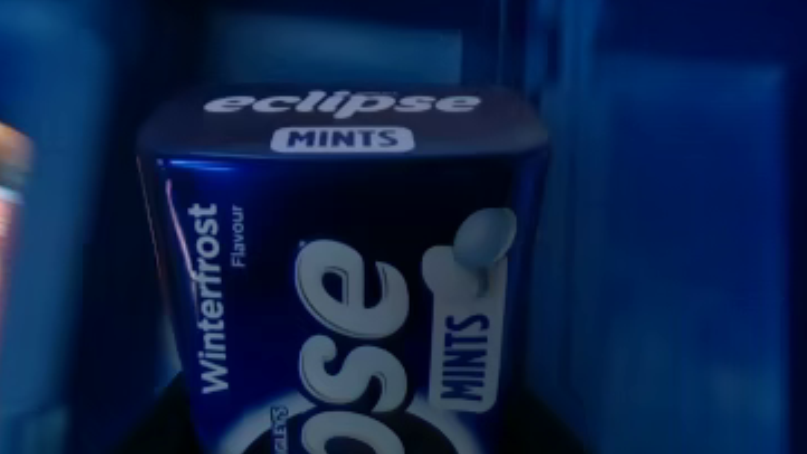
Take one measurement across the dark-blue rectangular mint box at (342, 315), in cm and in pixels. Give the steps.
Real size ~ 3.4 cm
Edges: (173, 315), (521, 315)
Apparent size = 521 - 173 = 348 px
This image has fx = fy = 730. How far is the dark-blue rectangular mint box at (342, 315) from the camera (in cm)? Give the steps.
Distance = focal length * real size / apparent size = 730 * 3.4 / 348 = 7.1 cm
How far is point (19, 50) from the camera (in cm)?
21.4
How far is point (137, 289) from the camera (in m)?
0.170
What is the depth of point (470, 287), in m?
0.070
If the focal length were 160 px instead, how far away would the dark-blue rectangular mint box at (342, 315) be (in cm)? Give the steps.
Distance = focal length * real size / apparent size = 160 * 3.4 / 348 = 1.6 cm
